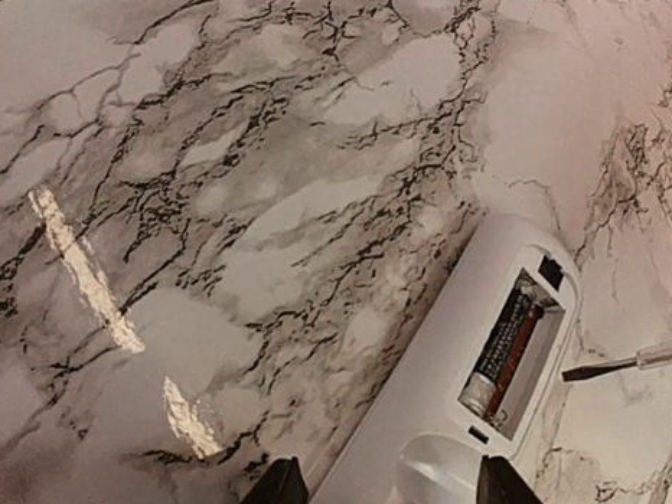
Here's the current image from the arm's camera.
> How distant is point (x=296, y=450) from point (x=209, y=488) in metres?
I get 0.023 m.
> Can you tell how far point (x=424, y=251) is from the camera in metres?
It's 0.145 m away.
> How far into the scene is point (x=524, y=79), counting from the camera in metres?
About 0.193 m.
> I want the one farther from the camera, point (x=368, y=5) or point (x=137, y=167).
Point (x=368, y=5) is further away.
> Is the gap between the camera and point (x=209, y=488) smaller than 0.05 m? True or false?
False
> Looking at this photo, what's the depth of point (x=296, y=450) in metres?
Close to 0.113 m.
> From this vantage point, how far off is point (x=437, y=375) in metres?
Maybe 0.114 m.
